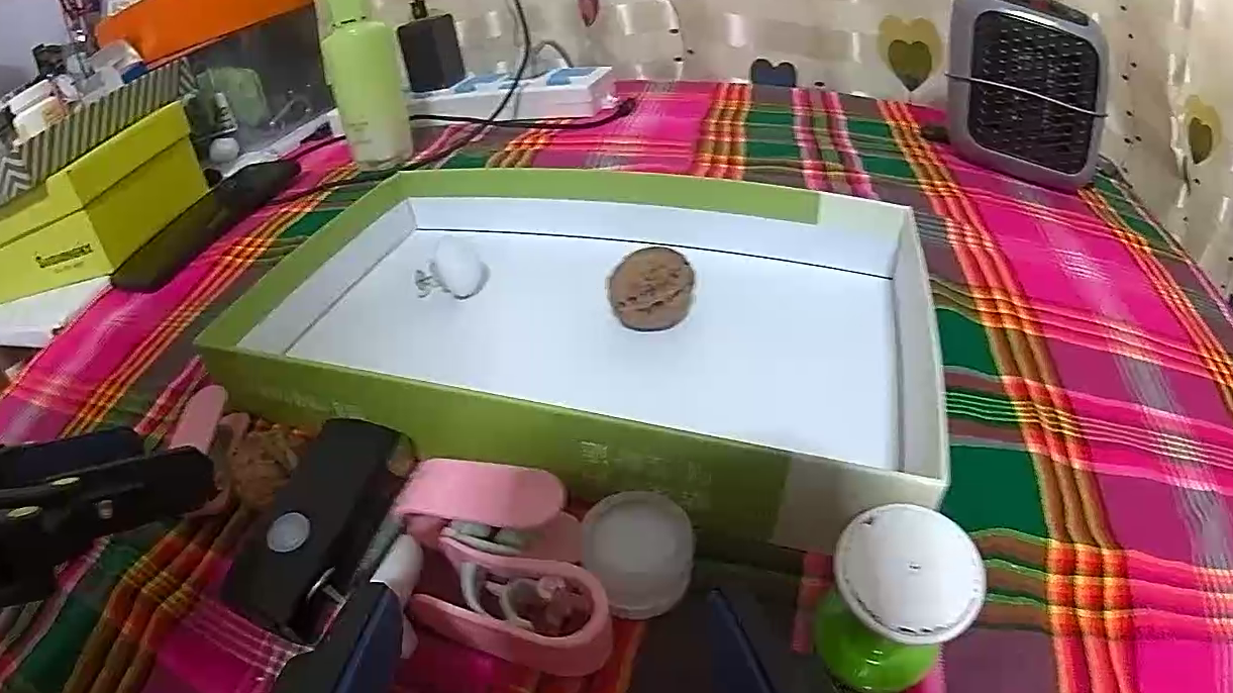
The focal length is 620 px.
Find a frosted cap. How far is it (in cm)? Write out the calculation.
Position in the image: (639, 556)
Endpoints: (637, 491), (637, 619)
Span in pixels = 619 - 491 = 128 px
Real span ≈ 3.1 cm
Depth = focal length · real span / span in pixels = 620 · 3.1 / 128 = 15.0 cm
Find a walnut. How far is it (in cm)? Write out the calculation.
Position in the image: (650, 288)
Endpoints: (607, 288), (694, 288)
Span in pixels = 694 - 607 = 87 px
Real span ≈ 3.1 cm
Depth = focal length · real span / span in pixels = 620 · 3.1 / 87 = 22.1 cm
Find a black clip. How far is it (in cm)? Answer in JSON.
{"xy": [316, 528], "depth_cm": 15.4}
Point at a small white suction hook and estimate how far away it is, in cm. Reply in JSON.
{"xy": [453, 269], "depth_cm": 25.4}
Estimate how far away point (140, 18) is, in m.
0.437
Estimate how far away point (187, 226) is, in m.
0.386
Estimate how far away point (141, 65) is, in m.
0.475
